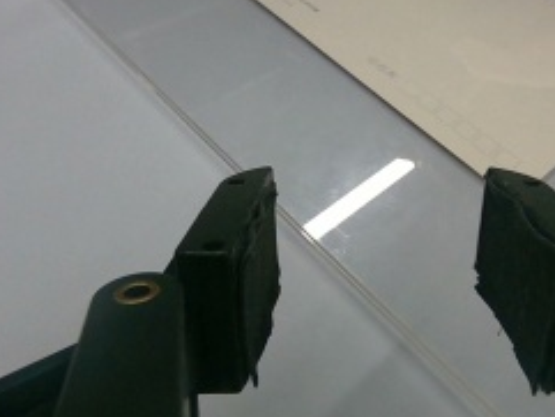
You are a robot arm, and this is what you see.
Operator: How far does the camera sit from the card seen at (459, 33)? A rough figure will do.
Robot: About 0.24 meters
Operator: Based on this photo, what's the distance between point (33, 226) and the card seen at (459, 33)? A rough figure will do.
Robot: About 0.20 meters
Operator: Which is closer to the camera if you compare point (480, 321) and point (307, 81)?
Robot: Point (480, 321)
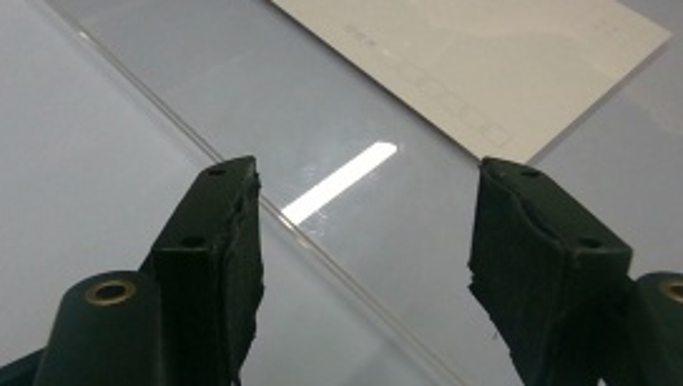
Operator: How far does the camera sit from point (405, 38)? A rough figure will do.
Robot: About 0.23 meters
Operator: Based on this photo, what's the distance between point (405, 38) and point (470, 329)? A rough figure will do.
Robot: About 0.13 meters
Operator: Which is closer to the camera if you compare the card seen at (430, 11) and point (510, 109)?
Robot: Point (510, 109)
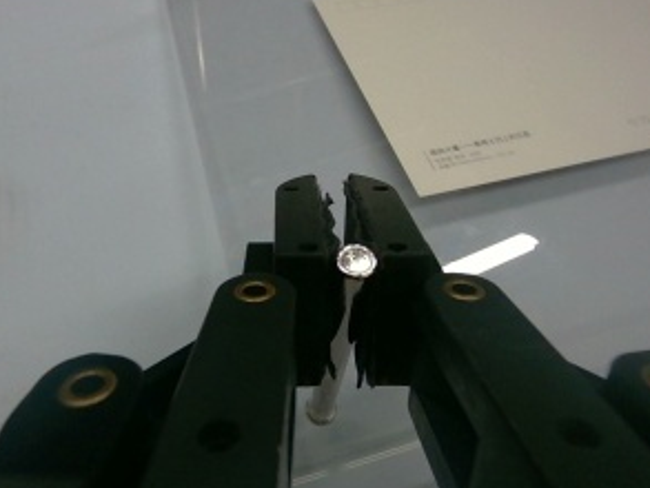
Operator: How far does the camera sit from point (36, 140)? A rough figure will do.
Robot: About 0.18 meters
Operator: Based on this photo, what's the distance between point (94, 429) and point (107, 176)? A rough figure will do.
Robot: About 0.14 meters
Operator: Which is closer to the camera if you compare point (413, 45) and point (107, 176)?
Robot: Point (107, 176)
